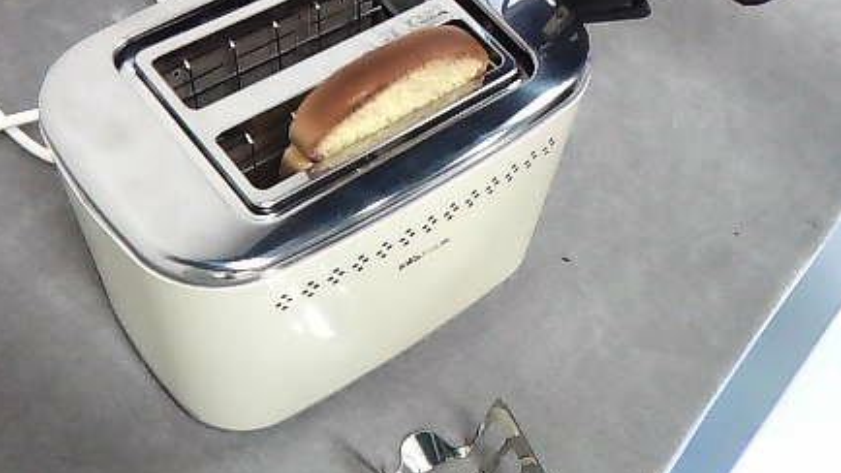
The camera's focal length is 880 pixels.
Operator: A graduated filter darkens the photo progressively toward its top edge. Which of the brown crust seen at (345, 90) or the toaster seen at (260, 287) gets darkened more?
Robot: the brown crust
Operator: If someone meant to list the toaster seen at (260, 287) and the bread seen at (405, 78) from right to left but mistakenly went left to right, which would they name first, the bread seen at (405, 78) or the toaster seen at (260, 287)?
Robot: the toaster
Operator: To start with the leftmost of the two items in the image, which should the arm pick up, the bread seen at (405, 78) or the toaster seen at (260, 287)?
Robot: the toaster
